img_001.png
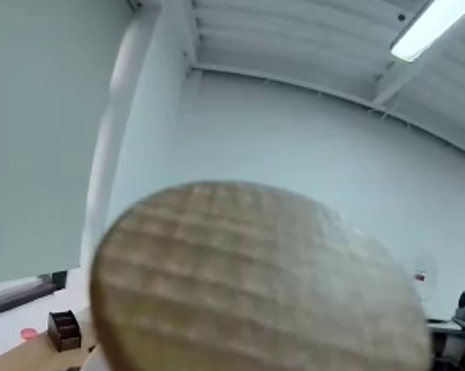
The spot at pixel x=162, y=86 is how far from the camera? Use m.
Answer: 1.98 m.
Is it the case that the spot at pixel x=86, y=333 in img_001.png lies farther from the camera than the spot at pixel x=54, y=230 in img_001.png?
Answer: No.
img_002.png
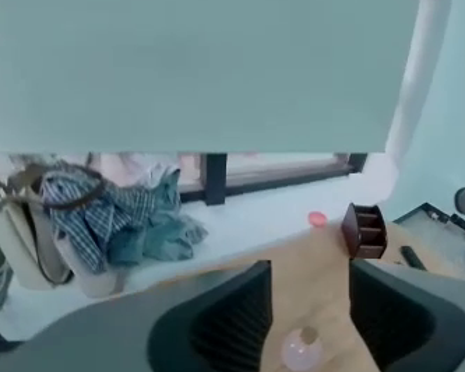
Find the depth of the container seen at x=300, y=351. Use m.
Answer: 0.37 m.
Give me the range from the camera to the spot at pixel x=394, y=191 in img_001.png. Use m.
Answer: 2.50 m.
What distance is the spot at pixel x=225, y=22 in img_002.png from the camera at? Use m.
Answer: 0.52 m.
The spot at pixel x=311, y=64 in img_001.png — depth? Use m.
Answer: 2.52 m.
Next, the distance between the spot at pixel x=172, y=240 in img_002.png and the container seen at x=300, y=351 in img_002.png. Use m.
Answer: 0.44 m.
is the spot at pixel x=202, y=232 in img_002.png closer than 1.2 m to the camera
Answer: Yes.
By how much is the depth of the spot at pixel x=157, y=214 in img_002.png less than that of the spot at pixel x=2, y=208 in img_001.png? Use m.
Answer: 0.12 m.
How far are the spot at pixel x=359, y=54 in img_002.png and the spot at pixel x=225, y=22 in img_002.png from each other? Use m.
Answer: 0.55 m.
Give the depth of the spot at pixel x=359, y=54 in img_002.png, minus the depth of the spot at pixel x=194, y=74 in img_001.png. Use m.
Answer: -2.00 m.
